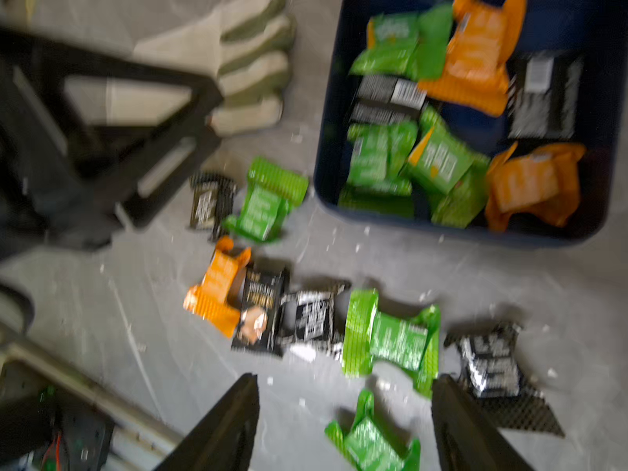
(1) Taking max over x of the image's centre point and the navy storage box @ column 587, row 26, which would be picked, the object or the centre?
Solution: The object
(2) Bucketing x into two bins where bin 0 is the right half, which does the black packet @ column 216, row 188 fall in, column 0 or column 1?
Solution: Column 1
(3) For a narrow frame that holds only half the photo, right or left, which half should go in so the black packet @ column 216, row 188 is excluded?
Solution: Right
